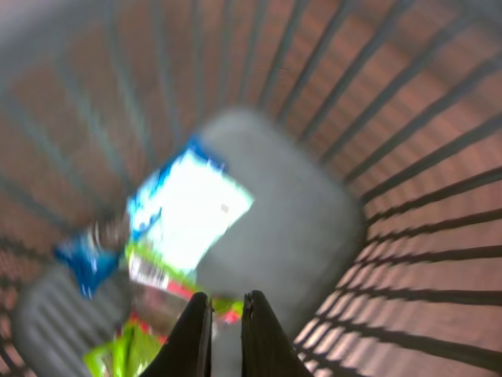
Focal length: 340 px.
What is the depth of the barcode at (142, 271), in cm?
33.1
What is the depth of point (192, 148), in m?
0.402
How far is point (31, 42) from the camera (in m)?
0.180
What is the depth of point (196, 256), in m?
0.345
